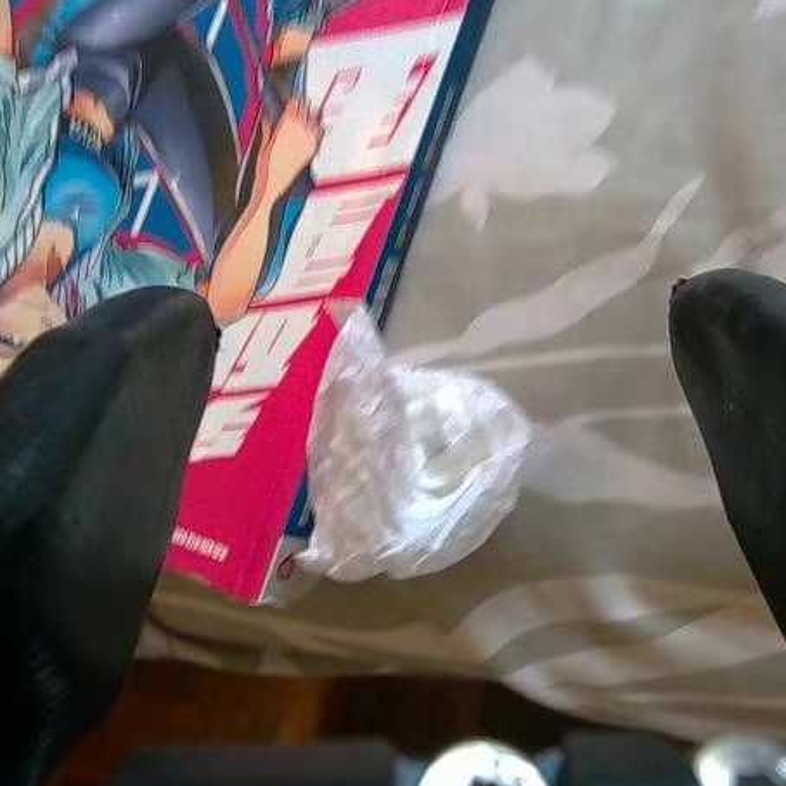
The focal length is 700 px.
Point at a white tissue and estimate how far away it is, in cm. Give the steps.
Location: (414, 447)
Edges: (310, 435), (517, 483)
Apparent span = √((517 - 310)² + (483 - 435)²) = 212 px
Real span ≈ 4.6 cm
Distance from the camera = focal length × real span / apparent span = 700 × 4.6 / 212 = 15.2 cm
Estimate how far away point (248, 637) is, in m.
0.206
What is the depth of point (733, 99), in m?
0.174
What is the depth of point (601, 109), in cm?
18.1
